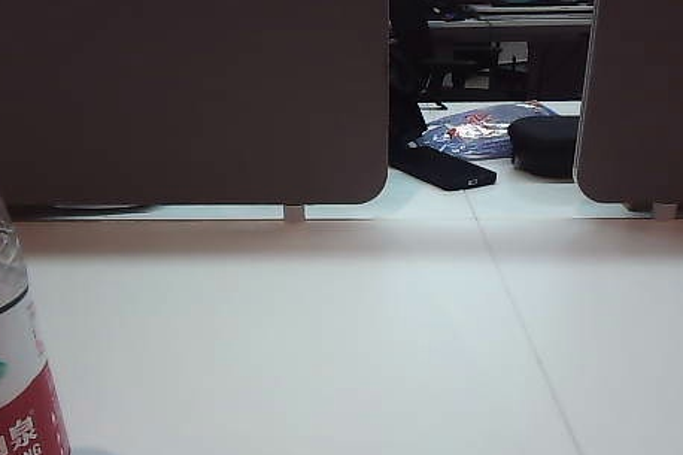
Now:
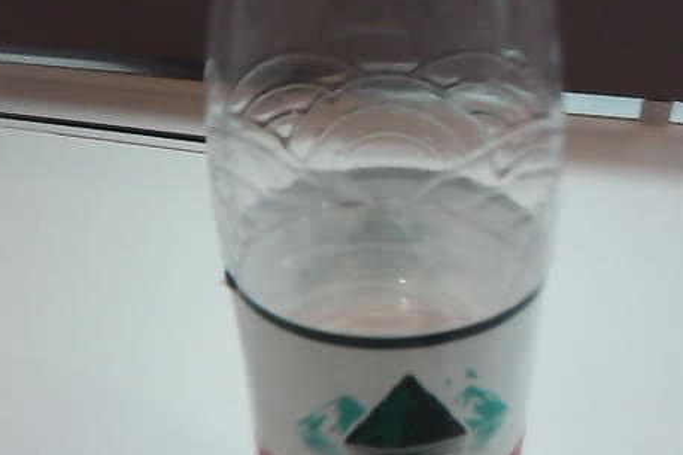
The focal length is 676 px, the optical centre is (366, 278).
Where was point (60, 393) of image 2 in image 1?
out of view
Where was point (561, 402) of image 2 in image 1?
[168, 404]
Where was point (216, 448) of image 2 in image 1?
out of view
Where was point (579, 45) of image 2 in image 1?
[227, 171]
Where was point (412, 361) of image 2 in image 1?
out of view
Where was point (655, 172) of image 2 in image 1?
[286, 253]
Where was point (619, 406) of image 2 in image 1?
[206, 400]
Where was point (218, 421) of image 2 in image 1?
out of view
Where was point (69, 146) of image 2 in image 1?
out of view
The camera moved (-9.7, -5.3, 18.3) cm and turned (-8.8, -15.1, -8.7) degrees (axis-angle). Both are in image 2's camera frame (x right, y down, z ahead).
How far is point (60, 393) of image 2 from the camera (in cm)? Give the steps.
Match in image 1: out of view, so can't triangulate
Depth ≈ 29.3 cm
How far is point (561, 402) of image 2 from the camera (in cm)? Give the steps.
Match in image 1: (168, 404)
Lens distortion: small
With the camera's turn undone = (168, 404) rotated by (8.8, 15.1, 8.7) degrees = (345, 279)
Parallax in x = 345 - 561 = -216 px
Pixels from centre = 345 - 366 = -21 px
Depth = (focal length · move right - pixels from centre · move ahead) / parallax = (676 · (-9.7) - (-21) · 18.3) / (-216) = (-6557.2 - (-384.3)) / (-216) = -6172.9 / (-216) = 28.6 cm
